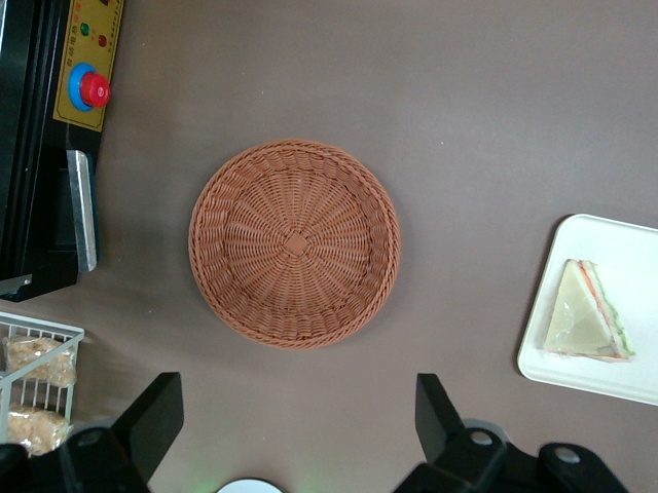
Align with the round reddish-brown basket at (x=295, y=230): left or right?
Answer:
Easy: left.
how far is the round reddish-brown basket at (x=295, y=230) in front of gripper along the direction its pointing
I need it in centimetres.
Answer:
Around 43.4 centimetres forward.
